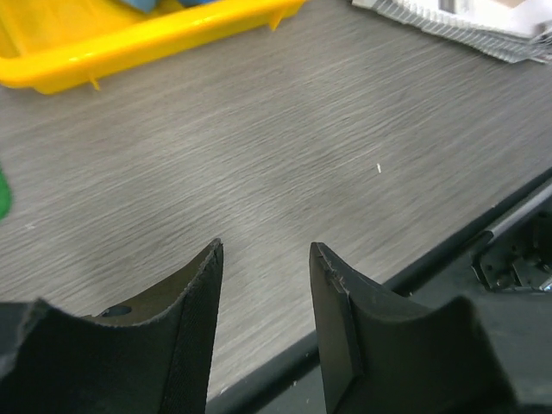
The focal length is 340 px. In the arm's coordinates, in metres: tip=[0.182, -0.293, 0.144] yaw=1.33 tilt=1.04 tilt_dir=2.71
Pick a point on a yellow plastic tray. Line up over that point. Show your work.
Yellow plastic tray: pixel (53, 34)
Spot straight below the gripper: (220, 252)
Offset right in the image ~ -0.124 m
Offset up in the image ~ 0.154 m
Image right, in the arm's axes = (cos(yaw), sin(yaw)) = (cos(1.33), sin(1.33)) = (0.238, 0.971)
Image up, in the arm's axes = (-sin(yaw), cos(yaw)) = (-0.971, 0.238)
Move = offset right * image right + offset up * image up = -0.124 * (0.238, 0.971) + 0.154 * (-0.971, 0.238) = (-0.179, -0.084) m
Goal = tip + move = (0.182, -0.293) + (-0.179, -0.084) = (0.003, -0.377) m
Distance to move = sqrt((-0.179)**2 + (-0.084)**2) = 0.198 m
Already lined up (within 0.02 m)? 0.198 >= 0.02, so no
